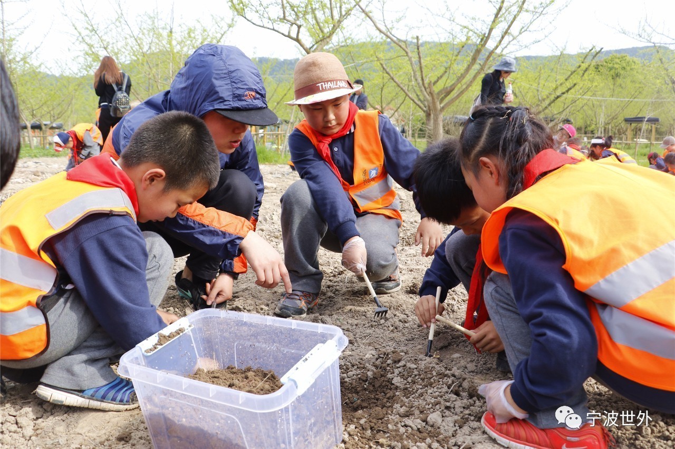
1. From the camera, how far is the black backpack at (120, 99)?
191.7 in
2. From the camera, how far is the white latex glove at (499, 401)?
66.9 in
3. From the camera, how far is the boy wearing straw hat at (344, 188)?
105.0 in
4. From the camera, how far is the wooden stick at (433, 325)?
84.0 in
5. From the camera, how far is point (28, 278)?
69.3 in
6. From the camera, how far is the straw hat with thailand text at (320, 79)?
98.7 in
